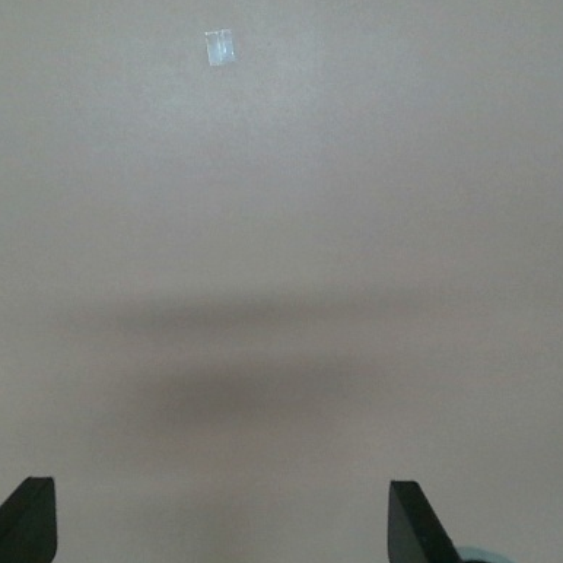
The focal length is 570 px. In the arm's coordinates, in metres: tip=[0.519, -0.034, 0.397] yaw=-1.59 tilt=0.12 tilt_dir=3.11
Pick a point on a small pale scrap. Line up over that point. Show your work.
Small pale scrap: at (220, 51)
Spot straight below the gripper: (250, 255)
Gap right in the image ≈ -0.023 m
Gap up in the image ≈ 0.190 m
Image right, in the arm's axes = (cos(yaw), sin(yaw)) = (cos(-1.59), sin(-1.59)) = (-0.019, -1.000)
Image up, in the arm's axes = (-sin(yaw), cos(yaw)) = (1.000, -0.019)
Move = gap right * image right + gap up * image up = -0.023 * (-0.019, -1.000) + 0.190 * (1.000, -0.019) = (0.190, 0.019) m
New position = tip + move = (0.519, -0.034) + (0.190, 0.019) = (0.709, -0.015) m
Length of the move = sqrt(0.190^2 + 0.019^2) = 0.191 m
Lined up already (within 0.02 m)? 0.191 >= 0.02, so no
